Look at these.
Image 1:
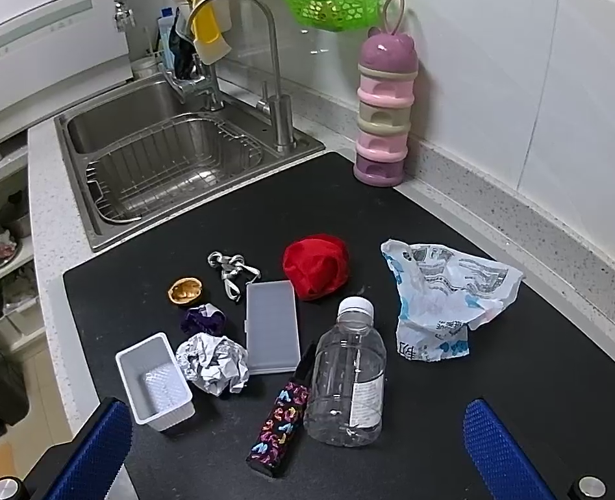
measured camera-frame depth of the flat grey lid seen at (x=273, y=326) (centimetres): 38
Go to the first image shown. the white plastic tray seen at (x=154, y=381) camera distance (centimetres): 35
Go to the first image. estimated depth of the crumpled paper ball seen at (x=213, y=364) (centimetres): 32
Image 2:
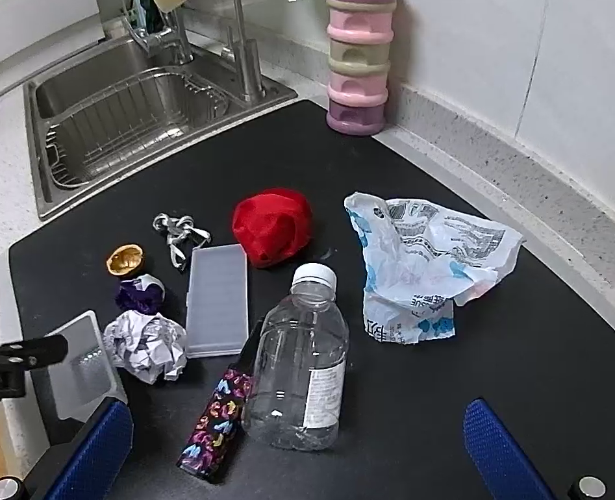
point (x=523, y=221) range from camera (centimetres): 38
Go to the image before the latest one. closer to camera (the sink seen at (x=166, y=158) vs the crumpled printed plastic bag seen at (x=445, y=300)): crumpled printed plastic bag
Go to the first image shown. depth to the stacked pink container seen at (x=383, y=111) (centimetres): 49
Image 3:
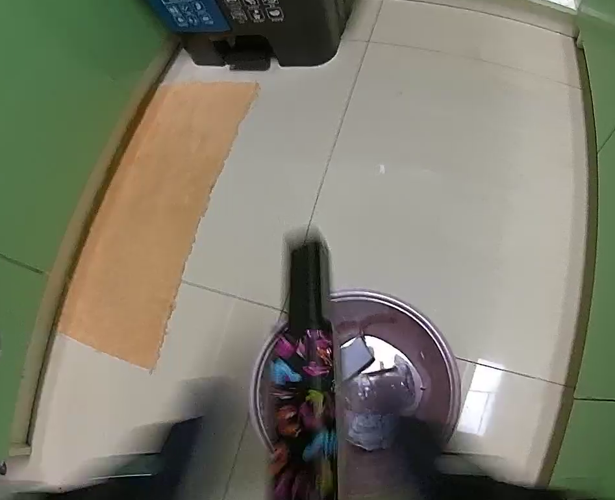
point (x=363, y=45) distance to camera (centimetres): 77
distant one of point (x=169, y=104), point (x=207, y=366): point (x=169, y=104)
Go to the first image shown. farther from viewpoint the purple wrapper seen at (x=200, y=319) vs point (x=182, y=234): point (x=182, y=234)
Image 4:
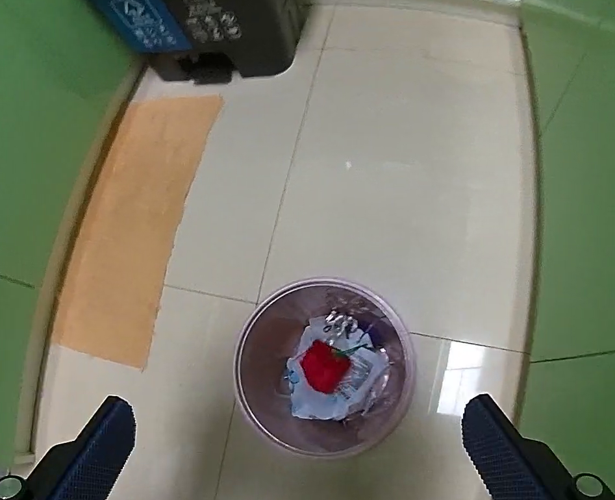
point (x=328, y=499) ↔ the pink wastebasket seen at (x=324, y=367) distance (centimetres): 25
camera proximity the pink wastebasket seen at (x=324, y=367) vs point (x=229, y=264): pink wastebasket seen at (x=324, y=367)
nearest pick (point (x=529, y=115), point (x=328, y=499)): point (x=328, y=499)
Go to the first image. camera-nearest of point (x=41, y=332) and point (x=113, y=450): point (x=113, y=450)
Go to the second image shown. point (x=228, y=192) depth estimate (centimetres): 42
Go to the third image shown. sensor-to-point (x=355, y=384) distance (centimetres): 49
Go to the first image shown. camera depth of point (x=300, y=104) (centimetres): 75
